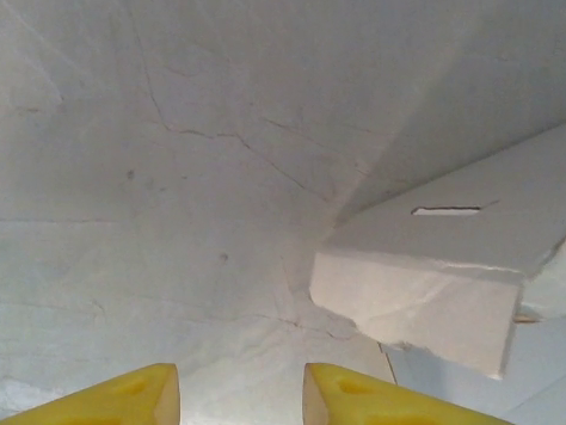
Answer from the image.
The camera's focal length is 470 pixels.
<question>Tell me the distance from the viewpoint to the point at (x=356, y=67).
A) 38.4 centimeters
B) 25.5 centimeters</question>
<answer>B) 25.5 centimeters</answer>
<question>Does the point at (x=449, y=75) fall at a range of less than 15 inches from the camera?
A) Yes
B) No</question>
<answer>A) Yes</answer>
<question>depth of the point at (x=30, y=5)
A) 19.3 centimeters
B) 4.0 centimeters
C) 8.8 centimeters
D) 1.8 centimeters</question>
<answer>A) 19.3 centimeters</answer>
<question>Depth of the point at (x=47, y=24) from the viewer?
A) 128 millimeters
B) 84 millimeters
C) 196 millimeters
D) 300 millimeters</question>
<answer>C) 196 millimeters</answer>
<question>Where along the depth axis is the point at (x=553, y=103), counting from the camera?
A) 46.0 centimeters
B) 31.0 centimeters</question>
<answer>B) 31.0 centimeters</answer>
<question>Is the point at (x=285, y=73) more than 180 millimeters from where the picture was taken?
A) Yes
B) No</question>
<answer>A) Yes</answer>
